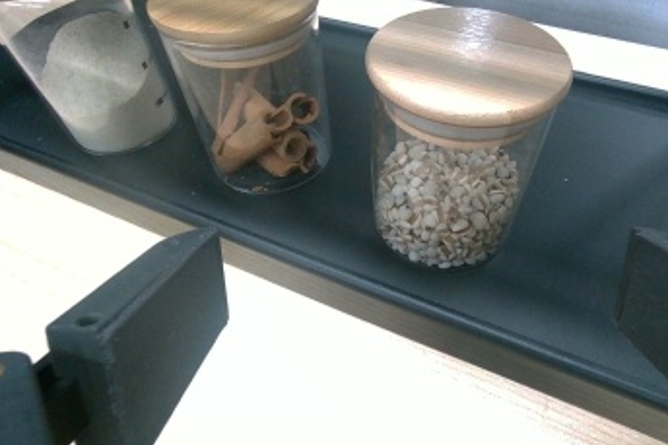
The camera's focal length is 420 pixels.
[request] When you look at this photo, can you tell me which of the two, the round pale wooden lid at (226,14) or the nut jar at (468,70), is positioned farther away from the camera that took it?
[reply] The round pale wooden lid
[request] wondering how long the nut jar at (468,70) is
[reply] Approx. 9.8 cm
